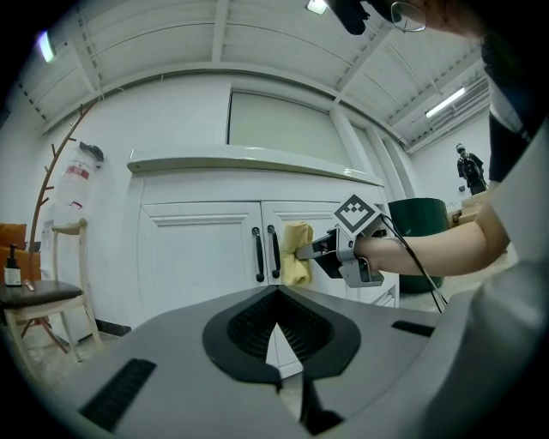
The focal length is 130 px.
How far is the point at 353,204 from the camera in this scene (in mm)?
199

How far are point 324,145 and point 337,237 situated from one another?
5.683 ft

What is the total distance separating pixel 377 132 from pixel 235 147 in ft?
10.696

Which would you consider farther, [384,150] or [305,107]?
[384,150]

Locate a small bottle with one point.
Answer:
[13, 267]

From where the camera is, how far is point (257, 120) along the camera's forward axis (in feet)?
4.121

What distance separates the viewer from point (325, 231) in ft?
1.191

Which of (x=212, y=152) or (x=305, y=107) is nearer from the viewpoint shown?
(x=212, y=152)

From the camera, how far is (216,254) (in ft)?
0.851

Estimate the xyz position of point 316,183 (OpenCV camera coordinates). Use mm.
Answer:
(132, -118, 388)

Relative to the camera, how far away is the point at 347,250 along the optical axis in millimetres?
188

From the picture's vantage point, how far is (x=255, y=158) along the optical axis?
0.308m

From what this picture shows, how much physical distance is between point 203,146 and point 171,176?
10.7cm

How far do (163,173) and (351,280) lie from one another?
0.465m

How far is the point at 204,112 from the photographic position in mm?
905

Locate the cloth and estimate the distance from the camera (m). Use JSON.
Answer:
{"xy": [296, 273], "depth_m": 0.277}

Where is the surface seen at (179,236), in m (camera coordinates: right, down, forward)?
(-0.203, 0.034, 0.242)

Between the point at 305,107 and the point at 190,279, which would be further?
the point at 305,107

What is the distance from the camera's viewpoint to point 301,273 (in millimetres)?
273
